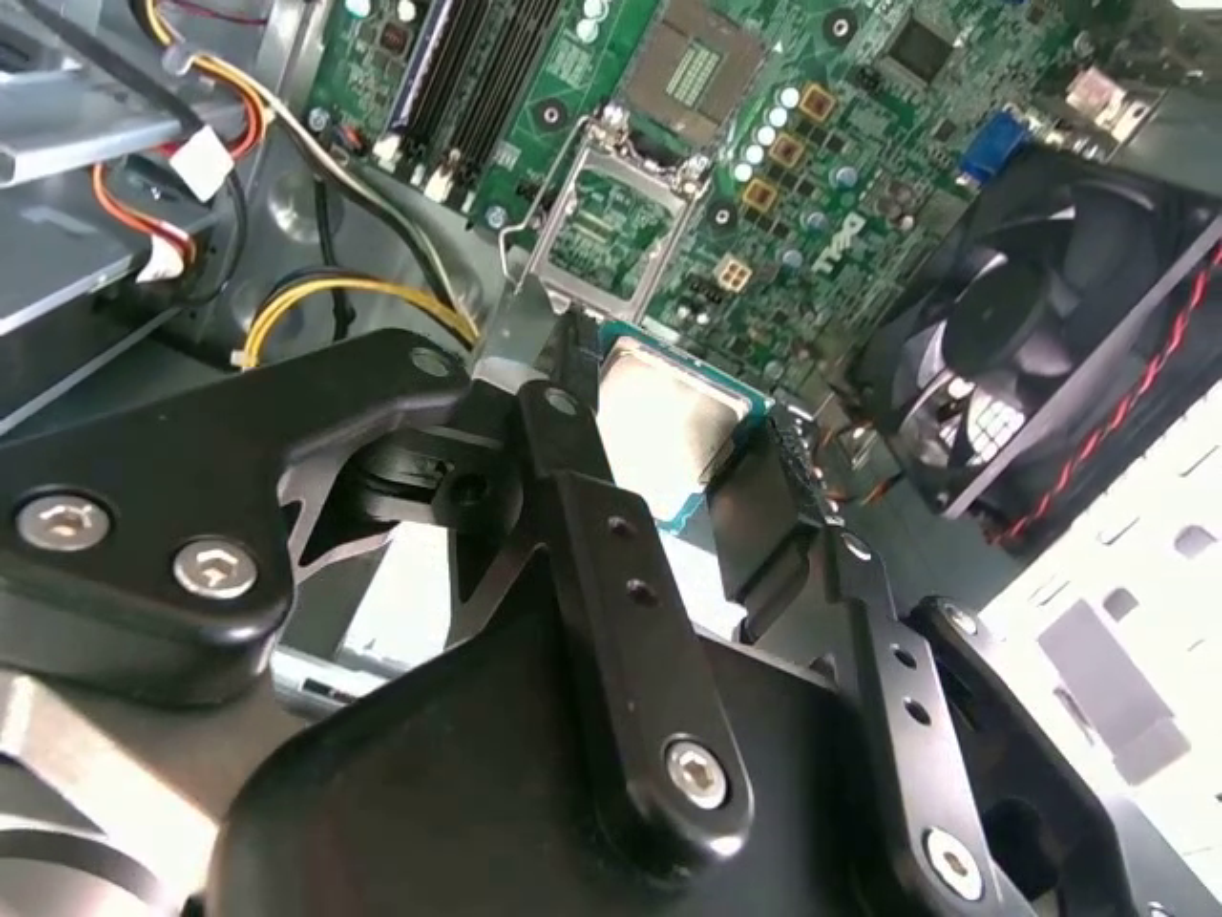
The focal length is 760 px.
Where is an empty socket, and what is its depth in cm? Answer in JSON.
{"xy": [699, 69], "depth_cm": 26.7}
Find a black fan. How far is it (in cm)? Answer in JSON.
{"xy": [1043, 325], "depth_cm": 19.8}
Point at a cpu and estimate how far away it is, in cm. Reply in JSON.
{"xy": [673, 417], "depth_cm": 14.9}
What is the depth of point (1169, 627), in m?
0.405
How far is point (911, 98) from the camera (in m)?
0.274
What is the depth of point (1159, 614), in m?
0.401
